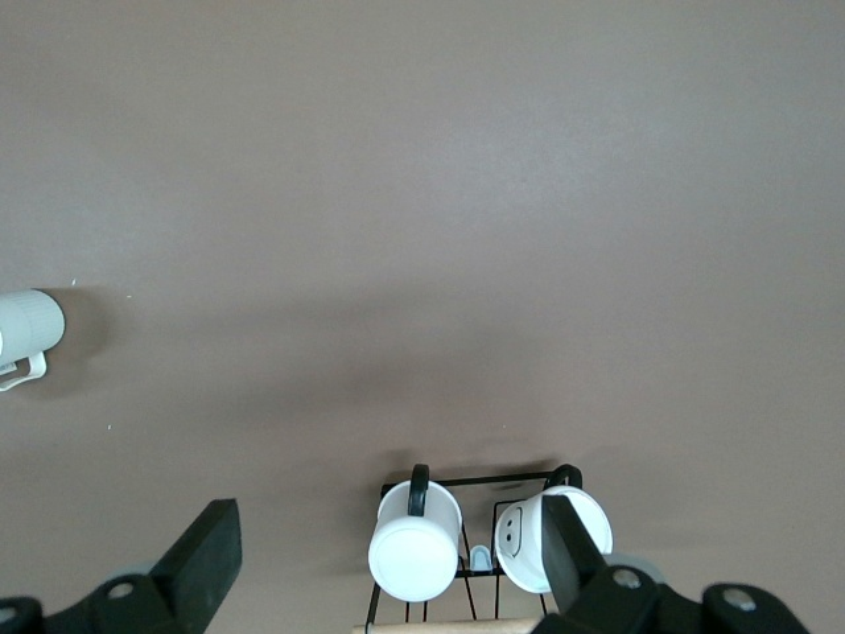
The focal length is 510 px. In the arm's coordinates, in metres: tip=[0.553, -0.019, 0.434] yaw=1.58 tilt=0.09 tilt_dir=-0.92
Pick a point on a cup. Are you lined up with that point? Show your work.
Cup: at (417, 527)
Spot straight below the gripper: (438, 307)
Offset right in the picture ≈ -0.016 m
Offset up in the picture ≈ -0.195 m
Picture right, in the arm's axes = (cos(yaw), sin(yaw)) = (cos(1.58), sin(1.58)) = (-0.009, 1.000)
Picture up, in the arm's axes = (-sin(yaw), cos(yaw)) = (-1.000, -0.009)
Move = offset right × picture right + offset up × picture up = -0.016 × (-0.009, 1.000) + (-0.195) × (-1.000, -0.009) = (0.195, -0.014) m
Target = tip + move = (0.553, -0.019) + (0.195, -0.014) = (0.748, -0.033) m
Distance to move = √(0.195² + (-0.014)²) = 0.196 m
Lined up (within 0.02 m)? 0.196 ≥ 0.02, so no
